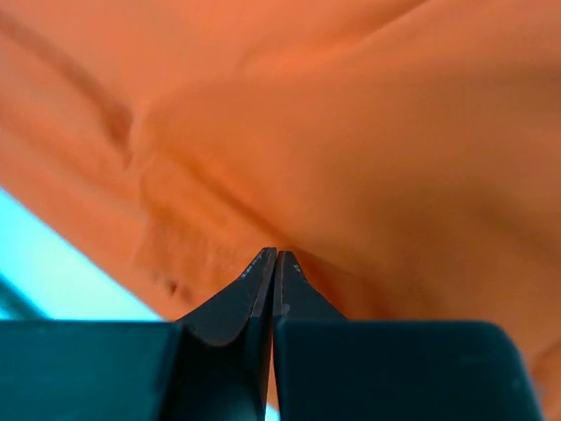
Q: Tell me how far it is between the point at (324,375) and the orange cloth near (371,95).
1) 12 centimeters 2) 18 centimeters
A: 1) 12 centimeters
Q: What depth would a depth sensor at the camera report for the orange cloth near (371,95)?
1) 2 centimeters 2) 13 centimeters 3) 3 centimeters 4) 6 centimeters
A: 2) 13 centimeters
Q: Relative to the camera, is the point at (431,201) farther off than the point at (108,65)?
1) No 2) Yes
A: 1) No
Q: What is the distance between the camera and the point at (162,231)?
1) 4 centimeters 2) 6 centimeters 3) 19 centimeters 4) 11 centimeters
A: 3) 19 centimeters
